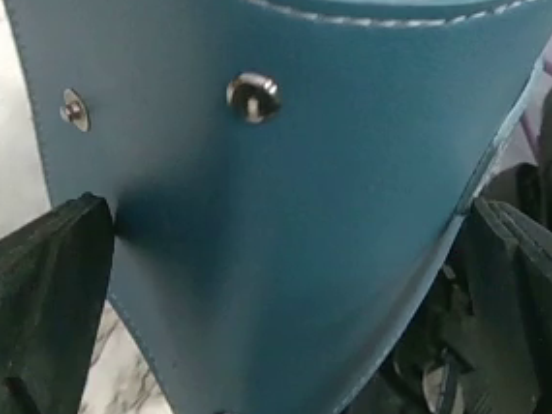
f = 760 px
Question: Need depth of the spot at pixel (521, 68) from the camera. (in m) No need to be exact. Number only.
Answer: 0.10

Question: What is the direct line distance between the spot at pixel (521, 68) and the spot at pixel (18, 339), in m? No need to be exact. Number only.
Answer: 0.08

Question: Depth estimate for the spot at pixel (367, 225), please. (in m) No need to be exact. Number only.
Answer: 0.12

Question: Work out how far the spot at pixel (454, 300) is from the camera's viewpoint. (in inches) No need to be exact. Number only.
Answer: 15

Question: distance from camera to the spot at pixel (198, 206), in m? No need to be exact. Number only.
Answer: 0.12

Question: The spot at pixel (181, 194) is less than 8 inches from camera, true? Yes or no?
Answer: Yes.

